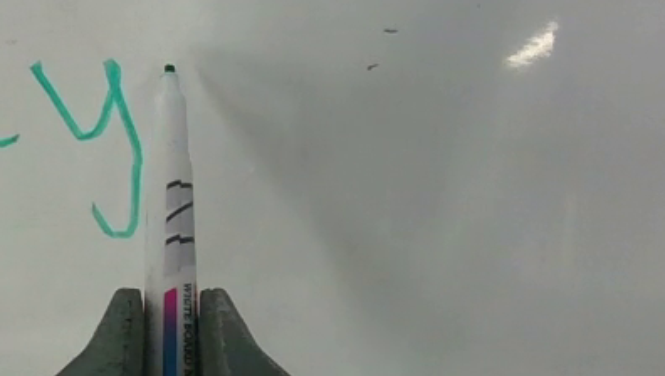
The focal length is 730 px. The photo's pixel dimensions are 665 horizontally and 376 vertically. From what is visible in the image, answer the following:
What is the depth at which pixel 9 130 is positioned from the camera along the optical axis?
0.21 m

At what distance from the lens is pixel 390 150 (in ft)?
0.68

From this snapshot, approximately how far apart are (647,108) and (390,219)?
70 mm

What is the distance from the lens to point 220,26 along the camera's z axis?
0.19 metres

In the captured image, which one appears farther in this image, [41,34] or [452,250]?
[452,250]

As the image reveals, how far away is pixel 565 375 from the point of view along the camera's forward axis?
0.25 m

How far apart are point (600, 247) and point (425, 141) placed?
5.9 cm

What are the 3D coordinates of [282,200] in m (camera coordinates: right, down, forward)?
(-0.015, 0.004, 0.218)

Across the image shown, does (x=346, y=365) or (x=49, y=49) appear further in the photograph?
(x=346, y=365)

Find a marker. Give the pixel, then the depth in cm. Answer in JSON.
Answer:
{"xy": [170, 193], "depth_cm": 14.7}

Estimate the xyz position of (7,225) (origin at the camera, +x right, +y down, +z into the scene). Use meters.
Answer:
(-0.110, 0.013, 0.231)

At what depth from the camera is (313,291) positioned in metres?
0.24

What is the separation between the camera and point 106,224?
22.8 centimetres

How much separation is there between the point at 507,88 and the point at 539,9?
0.067ft

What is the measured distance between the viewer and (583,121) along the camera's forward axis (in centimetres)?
20.0

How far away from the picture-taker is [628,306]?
0.762ft

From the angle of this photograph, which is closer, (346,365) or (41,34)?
(41,34)

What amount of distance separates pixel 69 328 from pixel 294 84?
5.24 inches
